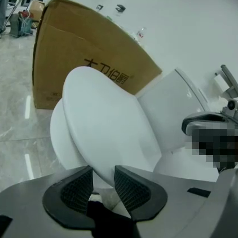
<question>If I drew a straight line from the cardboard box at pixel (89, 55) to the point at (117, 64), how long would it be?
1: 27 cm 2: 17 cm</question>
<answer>2</answer>
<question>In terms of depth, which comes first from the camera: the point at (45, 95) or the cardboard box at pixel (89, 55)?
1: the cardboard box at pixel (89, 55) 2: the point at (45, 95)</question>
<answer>1</answer>
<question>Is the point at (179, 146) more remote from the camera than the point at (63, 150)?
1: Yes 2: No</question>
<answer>1</answer>
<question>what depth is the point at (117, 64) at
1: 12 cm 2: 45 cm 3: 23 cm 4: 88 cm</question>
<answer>2</answer>
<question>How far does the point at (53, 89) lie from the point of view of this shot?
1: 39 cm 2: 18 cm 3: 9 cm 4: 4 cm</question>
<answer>1</answer>
